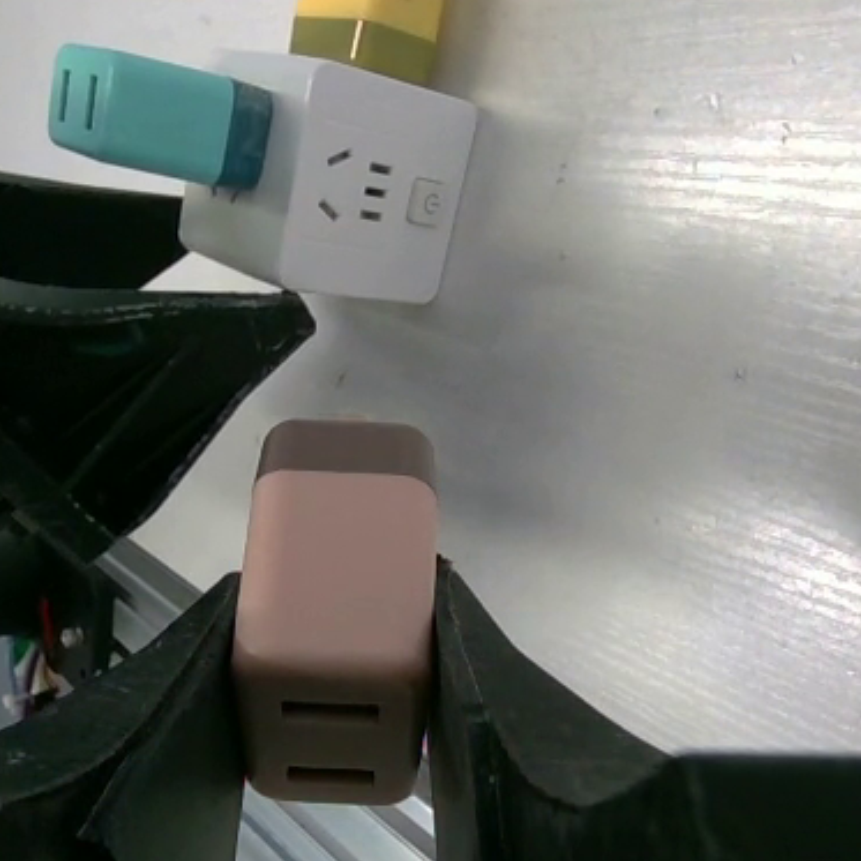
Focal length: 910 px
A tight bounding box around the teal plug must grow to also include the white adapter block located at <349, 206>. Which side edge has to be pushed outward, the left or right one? Right.
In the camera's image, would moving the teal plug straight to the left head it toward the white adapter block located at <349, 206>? No.
